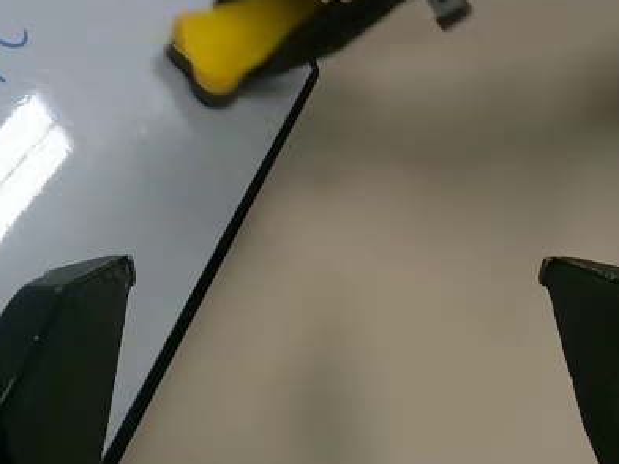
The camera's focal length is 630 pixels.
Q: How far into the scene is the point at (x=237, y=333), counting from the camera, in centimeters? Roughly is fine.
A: 21 cm
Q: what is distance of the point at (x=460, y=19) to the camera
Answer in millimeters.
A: 210 mm
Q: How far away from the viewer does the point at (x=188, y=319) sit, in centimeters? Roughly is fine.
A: 20 cm
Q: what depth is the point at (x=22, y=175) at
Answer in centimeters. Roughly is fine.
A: 19 cm
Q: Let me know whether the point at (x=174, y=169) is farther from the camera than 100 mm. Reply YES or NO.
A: YES
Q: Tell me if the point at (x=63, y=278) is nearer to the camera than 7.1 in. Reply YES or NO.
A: YES
